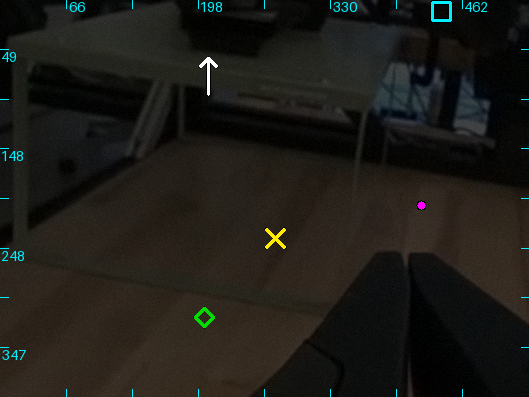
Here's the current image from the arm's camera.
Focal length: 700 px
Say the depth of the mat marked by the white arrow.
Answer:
Looks like 45.4 centimetres.
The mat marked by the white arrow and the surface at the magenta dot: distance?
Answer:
Estimated: 29.2 centimetres.
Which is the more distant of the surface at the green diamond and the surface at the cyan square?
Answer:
The surface at the cyan square is further away.
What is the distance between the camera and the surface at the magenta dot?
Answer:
65.7 centimetres or so.
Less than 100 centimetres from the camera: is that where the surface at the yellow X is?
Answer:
yes
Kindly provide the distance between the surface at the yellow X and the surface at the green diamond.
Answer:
It's about 13.2 centimetres.
